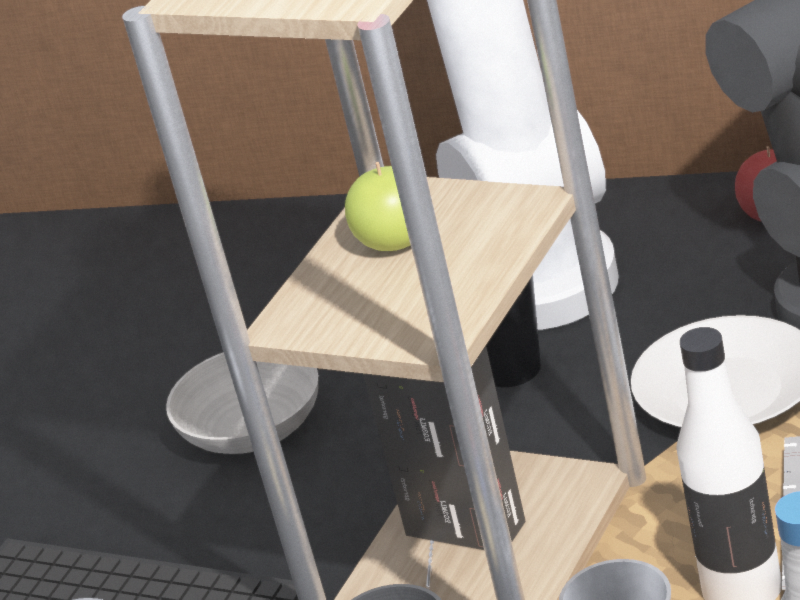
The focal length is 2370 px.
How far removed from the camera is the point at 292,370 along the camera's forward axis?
6.908ft

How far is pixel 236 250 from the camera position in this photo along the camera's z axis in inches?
92.09

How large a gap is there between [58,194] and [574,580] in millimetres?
956

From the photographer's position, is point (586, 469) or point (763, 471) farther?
point (586, 469)

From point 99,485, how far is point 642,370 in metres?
0.480

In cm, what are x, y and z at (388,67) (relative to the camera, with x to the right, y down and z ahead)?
(-0.7, -14.4, 146.8)

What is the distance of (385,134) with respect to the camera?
1499 millimetres

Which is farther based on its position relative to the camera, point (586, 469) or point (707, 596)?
point (586, 469)

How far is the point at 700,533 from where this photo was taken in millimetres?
1733

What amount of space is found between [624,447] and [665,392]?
11.9 centimetres

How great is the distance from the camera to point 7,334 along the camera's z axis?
2.297 metres

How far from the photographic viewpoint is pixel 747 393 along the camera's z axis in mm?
1973

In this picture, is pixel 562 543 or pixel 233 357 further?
pixel 562 543

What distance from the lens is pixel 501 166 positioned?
204.4 centimetres

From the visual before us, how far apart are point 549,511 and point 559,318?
0.270m

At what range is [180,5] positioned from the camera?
1.537m

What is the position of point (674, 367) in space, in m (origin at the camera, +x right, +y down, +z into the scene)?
(0.233, 0.057, 2.015)

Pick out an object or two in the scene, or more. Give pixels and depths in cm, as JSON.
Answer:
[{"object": "plate", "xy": [749, 365], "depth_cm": 200.5}, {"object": "bowl", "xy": [218, 410], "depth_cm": 210.7}]
